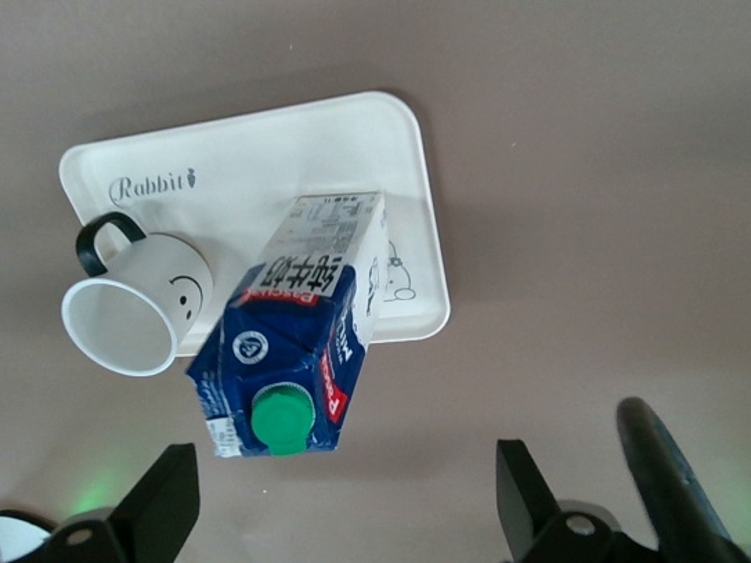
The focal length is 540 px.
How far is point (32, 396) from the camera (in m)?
0.61
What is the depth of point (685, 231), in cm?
40.7
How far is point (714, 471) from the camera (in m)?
0.53
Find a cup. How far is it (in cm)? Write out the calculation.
Location: (127, 316)
Opposite edges: (98, 363), (159, 234)
Span in pixels = √((159 - 98)² + (363 - 234)²) = 143 px
Actual span ≈ 11.5 cm
Depth = focal length · actual span / span in pixels = 540 · 11.5 / 143 = 43.4 cm
